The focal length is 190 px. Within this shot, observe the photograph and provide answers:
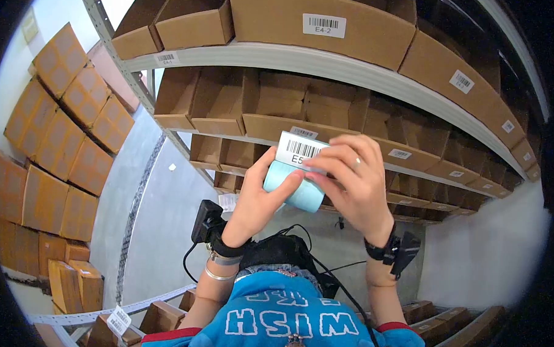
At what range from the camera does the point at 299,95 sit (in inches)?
21.11

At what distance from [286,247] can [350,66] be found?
505mm

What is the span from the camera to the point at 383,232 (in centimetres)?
21.7

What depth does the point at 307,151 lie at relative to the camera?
239 millimetres

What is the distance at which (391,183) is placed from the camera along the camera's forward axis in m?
0.815

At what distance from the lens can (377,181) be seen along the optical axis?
0.603 feet

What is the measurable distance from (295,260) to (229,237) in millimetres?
373

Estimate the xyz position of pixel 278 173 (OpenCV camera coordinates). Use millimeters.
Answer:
(2, 0, 230)

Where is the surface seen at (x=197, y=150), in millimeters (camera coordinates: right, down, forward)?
(-440, -124, 969)

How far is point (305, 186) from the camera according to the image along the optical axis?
0.741ft

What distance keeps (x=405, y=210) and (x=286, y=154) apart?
4.763 feet

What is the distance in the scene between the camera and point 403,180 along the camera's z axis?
899mm

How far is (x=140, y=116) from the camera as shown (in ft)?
6.265

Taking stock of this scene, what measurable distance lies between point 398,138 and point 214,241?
65.8 centimetres

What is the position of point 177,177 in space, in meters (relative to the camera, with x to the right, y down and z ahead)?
(-0.963, 0.047, 1.641)

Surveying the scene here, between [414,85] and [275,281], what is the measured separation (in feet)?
1.740

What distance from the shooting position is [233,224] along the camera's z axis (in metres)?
0.233

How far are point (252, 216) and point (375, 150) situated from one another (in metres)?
0.164
